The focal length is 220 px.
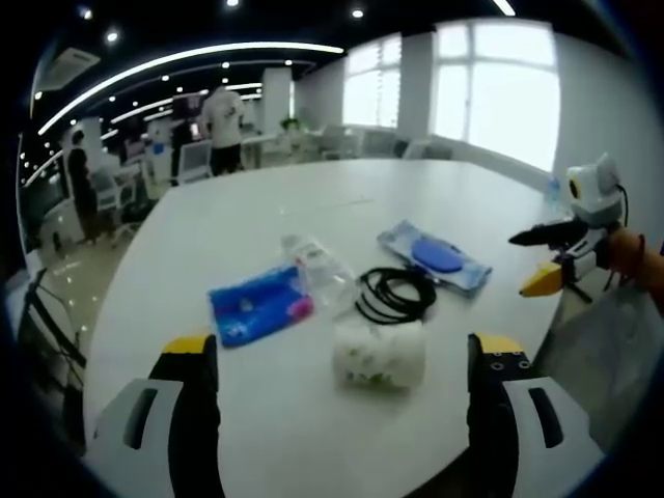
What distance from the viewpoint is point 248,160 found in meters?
2.784

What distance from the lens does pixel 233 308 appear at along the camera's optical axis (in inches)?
9.70

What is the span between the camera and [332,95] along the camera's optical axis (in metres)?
4.255

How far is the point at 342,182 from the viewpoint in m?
0.813

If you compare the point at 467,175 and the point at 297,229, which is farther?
the point at 467,175

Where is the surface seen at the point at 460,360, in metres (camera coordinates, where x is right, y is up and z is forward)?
(0.144, -0.141, 0.210)

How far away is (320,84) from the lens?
4575 mm

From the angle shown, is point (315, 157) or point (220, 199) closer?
point (220, 199)

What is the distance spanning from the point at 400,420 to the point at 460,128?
289.7cm

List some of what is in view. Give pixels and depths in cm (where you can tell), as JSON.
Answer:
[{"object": "clear wrapper", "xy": [435, 256]}, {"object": "grey sleeve", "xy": [612, 342]}, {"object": "coiled black cable", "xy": [395, 295]}, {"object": "clear plastic bottle", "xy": [320, 272]}, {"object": "blue packet", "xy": [257, 305], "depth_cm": 26.4}, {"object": "white table", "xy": [249, 208], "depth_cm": 57.9}]

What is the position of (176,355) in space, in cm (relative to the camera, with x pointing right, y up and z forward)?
(-7.5, -5.1, 7.0)

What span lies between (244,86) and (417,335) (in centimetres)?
664.1

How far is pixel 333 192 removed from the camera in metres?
0.699

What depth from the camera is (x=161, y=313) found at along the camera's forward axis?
0.788 ft

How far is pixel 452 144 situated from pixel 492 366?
2.907 metres

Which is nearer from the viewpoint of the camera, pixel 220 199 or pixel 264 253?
pixel 264 253

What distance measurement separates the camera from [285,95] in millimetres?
4636

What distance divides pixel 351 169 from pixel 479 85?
222.3 cm
